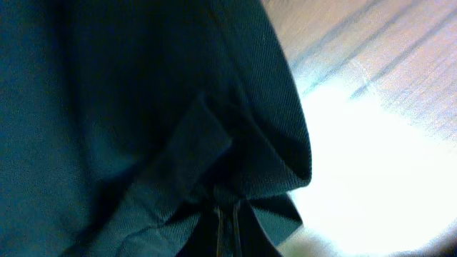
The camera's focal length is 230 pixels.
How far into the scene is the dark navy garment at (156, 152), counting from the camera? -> about 11.9 cm
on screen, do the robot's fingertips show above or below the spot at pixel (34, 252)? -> above
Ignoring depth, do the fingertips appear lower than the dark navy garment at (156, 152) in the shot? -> yes
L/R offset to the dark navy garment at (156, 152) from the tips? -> left: 3.6 cm
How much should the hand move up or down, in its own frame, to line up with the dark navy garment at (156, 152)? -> up: 1.0 cm
